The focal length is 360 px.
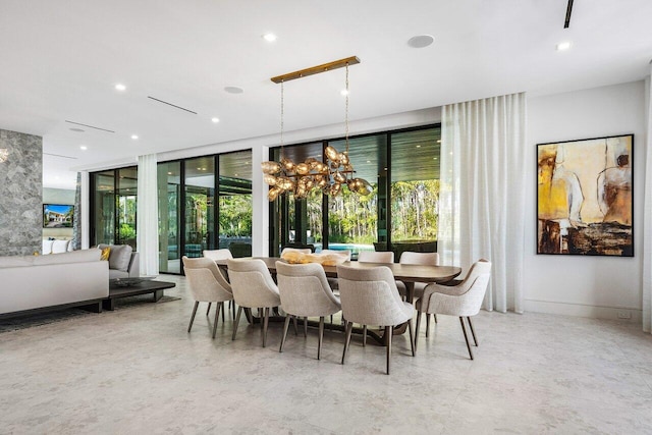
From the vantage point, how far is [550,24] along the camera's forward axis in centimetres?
307

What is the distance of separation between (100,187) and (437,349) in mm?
10556

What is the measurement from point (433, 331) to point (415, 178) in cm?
276

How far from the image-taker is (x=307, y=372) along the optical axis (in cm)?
284

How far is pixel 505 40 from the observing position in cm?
333

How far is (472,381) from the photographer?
266 cm

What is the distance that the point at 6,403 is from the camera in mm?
2348

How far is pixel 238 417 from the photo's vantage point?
217 cm

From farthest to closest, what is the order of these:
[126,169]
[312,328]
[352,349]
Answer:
[126,169] > [312,328] > [352,349]

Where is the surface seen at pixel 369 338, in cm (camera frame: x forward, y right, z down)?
(361, 43, 121)

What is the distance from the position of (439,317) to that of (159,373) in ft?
10.5

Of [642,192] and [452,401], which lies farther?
[642,192]

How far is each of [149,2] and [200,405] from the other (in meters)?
2.93

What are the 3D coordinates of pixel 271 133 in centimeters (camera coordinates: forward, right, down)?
(696, -105, -161)

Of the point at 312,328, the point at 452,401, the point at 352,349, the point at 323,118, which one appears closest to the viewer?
the point at 452,401

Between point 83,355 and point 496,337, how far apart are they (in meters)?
3.97

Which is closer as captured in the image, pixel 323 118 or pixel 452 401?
pixel 452 401

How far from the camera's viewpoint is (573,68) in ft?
13.1

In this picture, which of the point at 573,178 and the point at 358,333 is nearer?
the point at 358,333

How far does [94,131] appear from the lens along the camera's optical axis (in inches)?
261

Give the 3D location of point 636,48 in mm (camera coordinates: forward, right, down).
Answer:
(3521, 3029, -1652)

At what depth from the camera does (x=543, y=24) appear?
3.07 metres

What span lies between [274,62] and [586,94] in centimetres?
398
